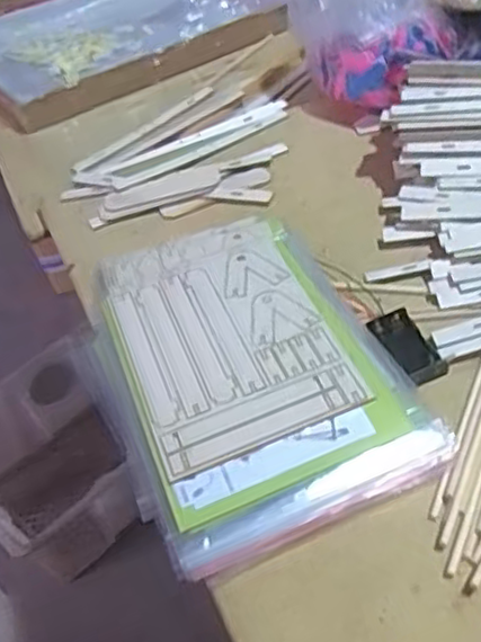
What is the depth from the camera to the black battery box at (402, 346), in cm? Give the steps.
Edge pixels: (383, 314), (433, 380)
True size across the view ≈ 5.5 cm
Apparent size = √((433 − 383)² + (380 − 314)²) = 83 px
Focal length ≈ 730 px
Depth = focal length × true size ÷ apparent size = 730 × 5.5 ÷ 83 = 48.4 cm
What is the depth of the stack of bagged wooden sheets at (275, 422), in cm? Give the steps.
Edge pixels: (181, 236), (314, 530)
True size across the view ≈ 21.7 cm
Apparent size = √((314 − 181)² + (530 − 236)²) = 323 px
Depth = focal length × true size ÷ apparent size = 730 × 21.7 ÷ 323 = 49.0 cm
